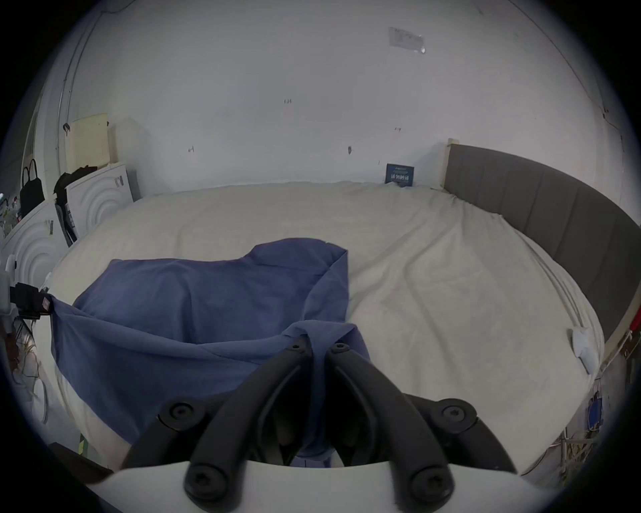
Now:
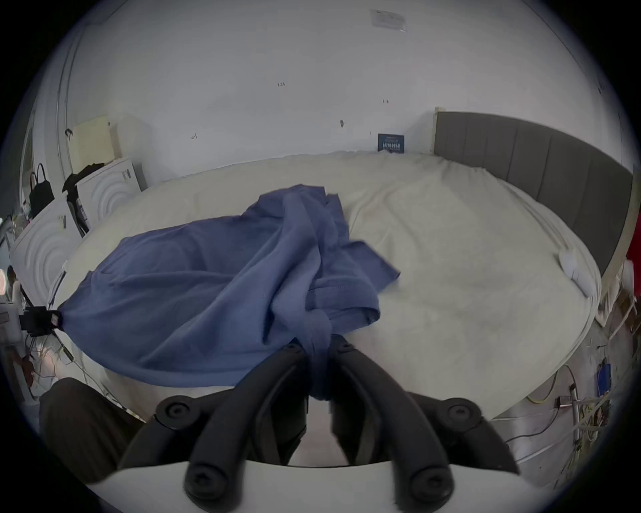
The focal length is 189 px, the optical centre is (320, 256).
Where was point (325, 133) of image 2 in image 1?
[330, 159]
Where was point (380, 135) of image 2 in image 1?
[388, 166]
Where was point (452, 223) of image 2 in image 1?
[478, 310]
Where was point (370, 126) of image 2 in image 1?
[378, 154]
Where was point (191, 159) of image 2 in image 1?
[187, 173]
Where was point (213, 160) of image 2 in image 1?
[209, 178]
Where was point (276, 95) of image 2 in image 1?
[282, 113]
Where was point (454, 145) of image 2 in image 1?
[468, 183]
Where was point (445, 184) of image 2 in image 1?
[466, 242]
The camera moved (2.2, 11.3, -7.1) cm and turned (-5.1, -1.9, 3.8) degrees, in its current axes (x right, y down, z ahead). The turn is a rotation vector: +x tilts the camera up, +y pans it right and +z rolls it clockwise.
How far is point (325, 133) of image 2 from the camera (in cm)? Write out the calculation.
Match in image 1: (330, 159)
Lens distortion: too large to triangulate
Estimated depth: about 100.3 cm
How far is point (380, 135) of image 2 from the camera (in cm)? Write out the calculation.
Match in image 1: (388, 166)
Lens distortion: too large to triangulate
Estimated depth: about 99.9 cm
